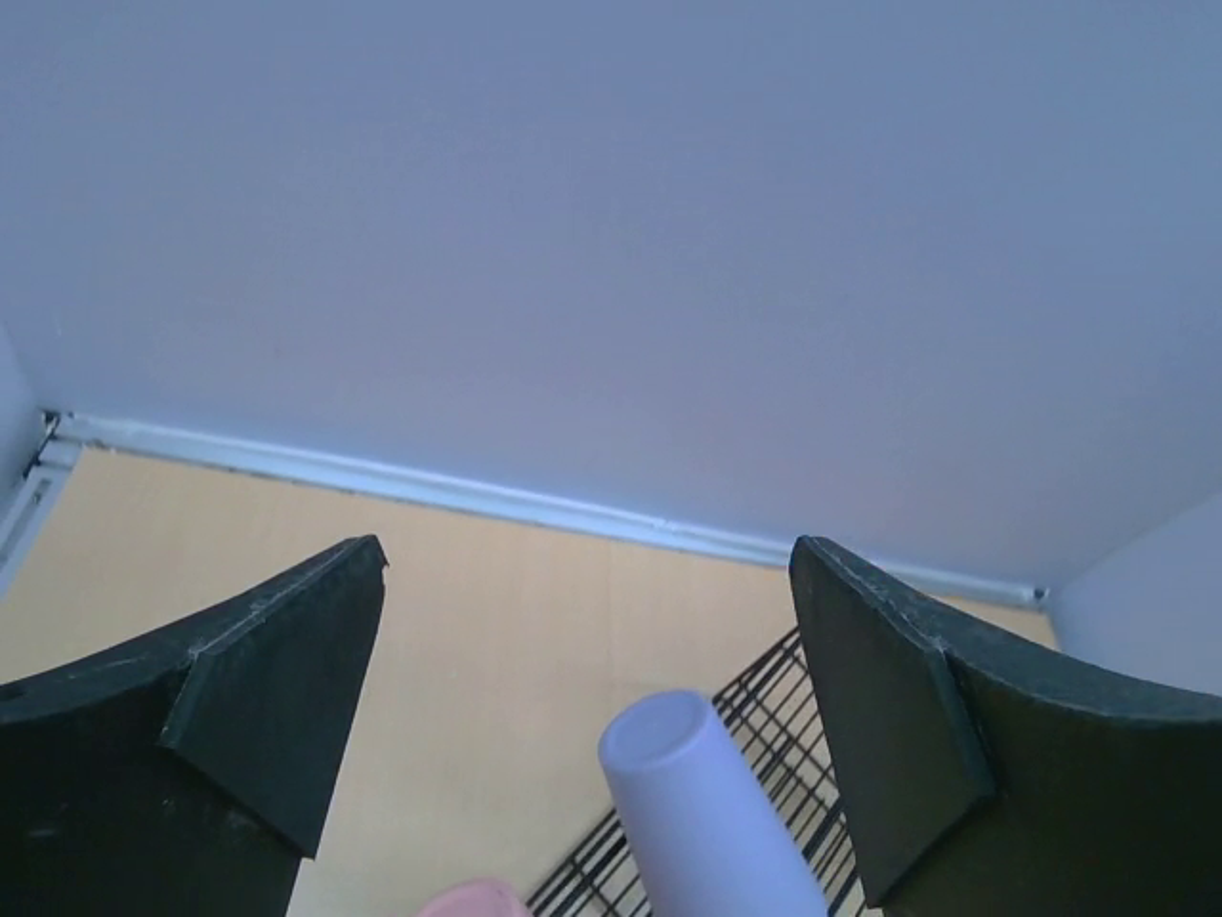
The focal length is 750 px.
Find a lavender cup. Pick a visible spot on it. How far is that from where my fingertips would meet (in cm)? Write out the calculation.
Where the fingertips would meet: at (587, 550), depth ≈ 14.9 cm
Lavender cup: at (697, 803), depth ≈ 34.3 cm
Ahead = object depth - fingertip depth = 34.3 - 14.9 = 19.4 cm
Right of the fingertips ≈ 4.3 cm
Down from the fingertips ≈ 13.8 cm
Distance = √(ahead² + right² + down²) = √(19.4² + 4.3² + 13.8²) = 24.2 cm
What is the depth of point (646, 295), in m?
0.59
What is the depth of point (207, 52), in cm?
43.9
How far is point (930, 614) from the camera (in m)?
0.10
